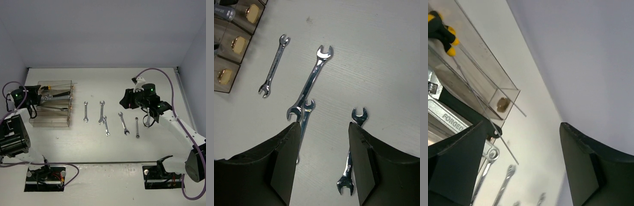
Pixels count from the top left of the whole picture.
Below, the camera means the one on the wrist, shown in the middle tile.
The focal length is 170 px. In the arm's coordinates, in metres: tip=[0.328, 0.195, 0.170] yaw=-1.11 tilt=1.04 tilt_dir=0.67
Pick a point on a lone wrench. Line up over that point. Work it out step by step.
Lone wrench: at (360, 120)
Spot straight below the gripper: (355, 127)
Gap right in the picture ≈ 0.008 m
Gap up in the picture ≈ 0.012 m
Picture right, in the arm's axes = (cos(yaw), sin(yaw)) = (cos(-1.11), sin(-1.11)) = (0.445, -0.896)
Picture up, in the arm's axes = (-sin(yaw), cos(yaw)) = (0.896, 0.445)
Move = gap right * picture right + gap up * picture up = 0.008 * (0.445, -0.896) + 0.012 * (0.896, 0.445) = (0.014, -0.002) m
Goal = tip + move = (0.328, 0.195) + (0.014, -0.002) = (0.342, 0.193) m
Distance to move = sqrt(0.014^2 + (-0.002)^2) = 0.014 m
Lined up before the move (within 0.02 m)? 0.014 < 0.02, so yes
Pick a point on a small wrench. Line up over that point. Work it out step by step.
Small wrench: at (274, 65)
Spot straight below the gripper: (355, 127)
Gap right in the picture ≈ -0.178 m
Gap up in the picture ≈ 0.138 m
Picture right, in the arm's axes = (cos(yaw), sin(yaw)) = (cos(-1.11), sin(-1.11)) = (0.445, -0.896)
Picture up, in the arm's axes = (-sin(yaw), cos(yaw)) = (0.896, 0.445)
Move = gap right * picture right + gap up * picture up = -0.178 * (0.445, -0.896) + 0.138 * (0.896, 0.445) = (0.044, 0.221) m
Goal = tip + move = (0.328, 0.195) + (0.044, 0.221) = (0.372, 0.416) m
Distance to move = sqrt(0.044^2 + 0.221^2) = 0.225 m
Lined up before the move (within 0.02 m)? 0.225 >= 0.02, so no
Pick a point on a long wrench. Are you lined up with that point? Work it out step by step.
Long wrench: at (311, 81)
Spot straight below the gripper: (355, 127)
Gap right in the picture ≈ -0.087 m
Gap up in the picture ≈ 0.092 m
Picture right, in the arm's axes = (cos(yaw), sin(yaw)) = (cos(-1.11), sin(-1.11)) = (0.445, -0.896)
Picture up, in the arm's axes = (-sin(yaw), cos(yaw)) = (0.896, 0.445)
Move = gap right * picture right + gap up * picture up = -0.087 * (0.445, -0.896) + 0.092 * (0.896, 0.445) = (0.044, 0.119) m
Goal = tip + move = (0.328, 0.195) + (0.044, 0.119) = (0.372, 0.314) m
Distance to move = sqrt(0.044^2 + 0.119^2) = 0.127 m
Lined up (within 0.02 m)? 0.127 >= 0.02, so no
